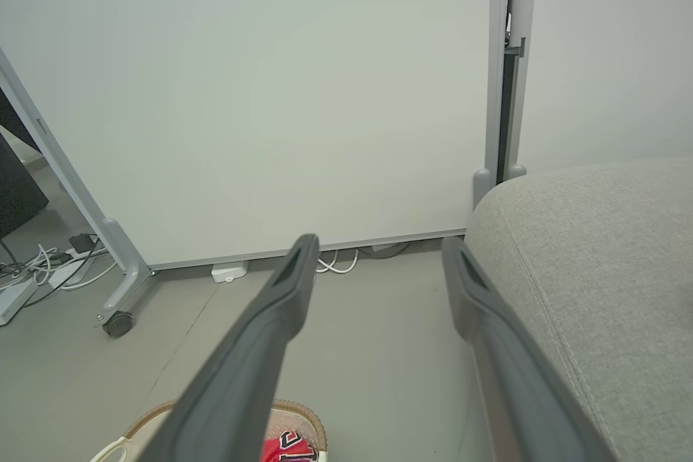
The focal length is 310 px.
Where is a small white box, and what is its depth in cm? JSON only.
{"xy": [226, 271], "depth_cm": 89.4}
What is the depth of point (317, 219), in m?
0.799
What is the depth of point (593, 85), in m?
0.615
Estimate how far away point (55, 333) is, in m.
0.813
